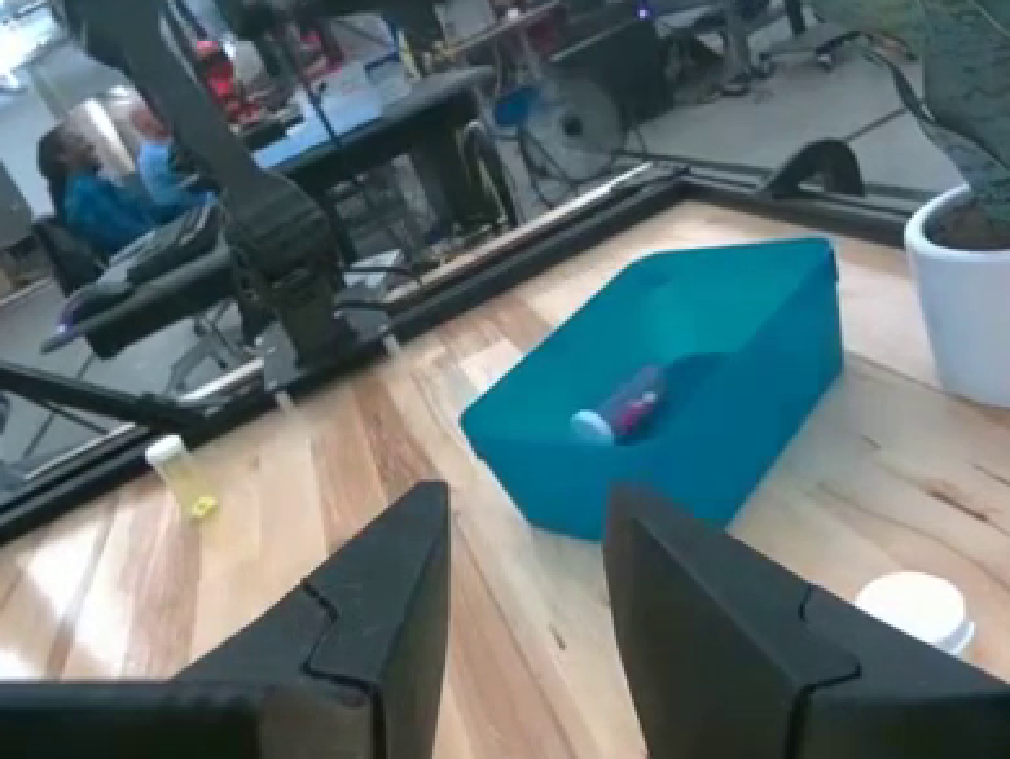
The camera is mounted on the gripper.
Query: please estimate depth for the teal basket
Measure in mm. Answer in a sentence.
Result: The distance from the camera to the teal basket is 486 mm.
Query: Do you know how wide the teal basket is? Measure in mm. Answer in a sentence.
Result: The teal basket is approximately 190 mm in width.
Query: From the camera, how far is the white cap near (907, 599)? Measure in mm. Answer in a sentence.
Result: The white cap near (907, 599) sits 226 mm from the camera.
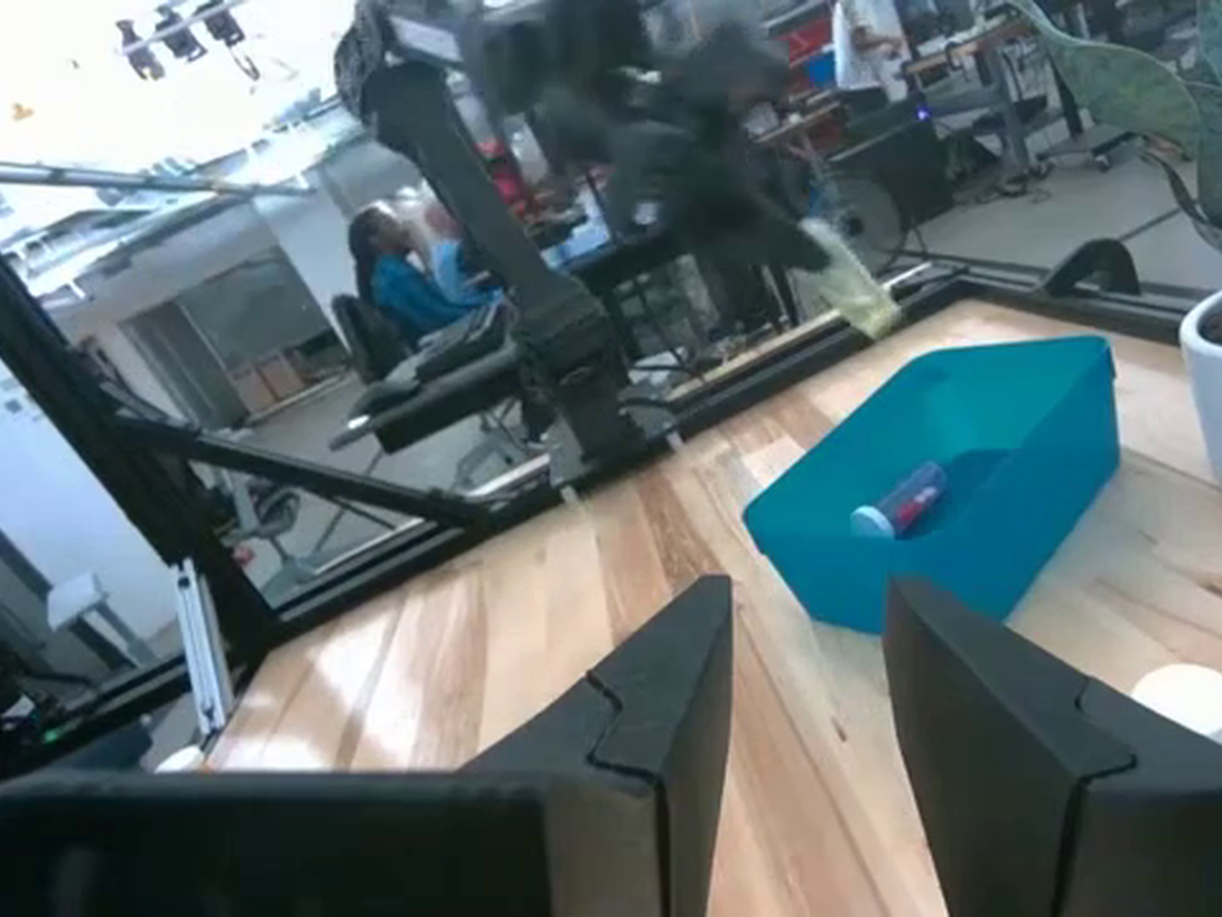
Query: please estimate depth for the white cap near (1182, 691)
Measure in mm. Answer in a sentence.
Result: The distance from the camera to the white cap near (1182, 691) is 226 mm.
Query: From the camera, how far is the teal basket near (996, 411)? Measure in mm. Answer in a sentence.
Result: The teal basket near (996, 411) sits 486 mm from the camera.
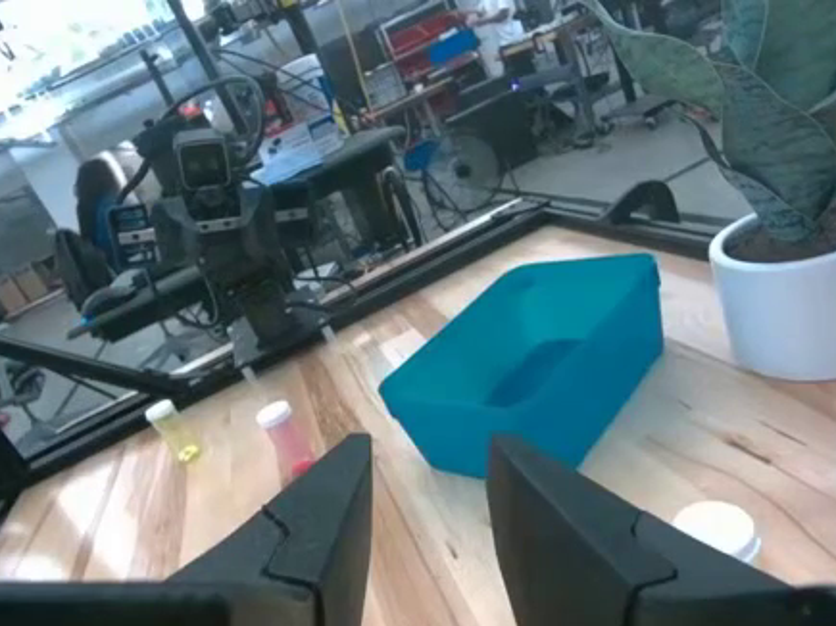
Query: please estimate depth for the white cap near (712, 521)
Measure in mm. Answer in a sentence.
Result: The distance from the camera to the white cap near (712, 521) is 226 mm.
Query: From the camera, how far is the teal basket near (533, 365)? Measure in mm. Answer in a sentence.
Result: The teal basket near (533, 365) sits 486 mm from the camera.
